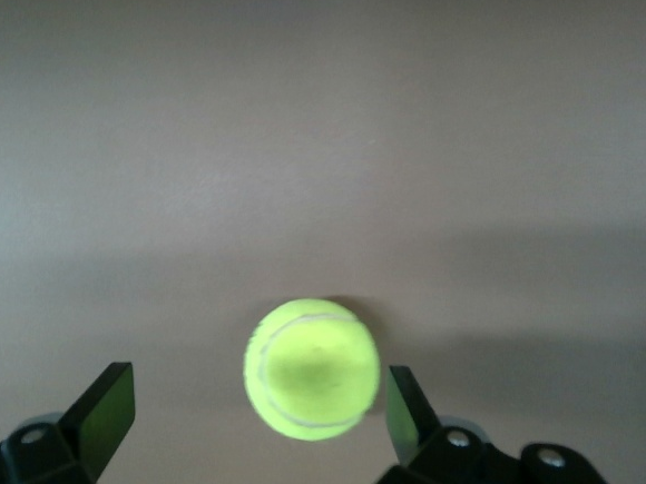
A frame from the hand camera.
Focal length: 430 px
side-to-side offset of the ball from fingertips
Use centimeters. right: 2.1 cm
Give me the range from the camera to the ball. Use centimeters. 20.6 cm
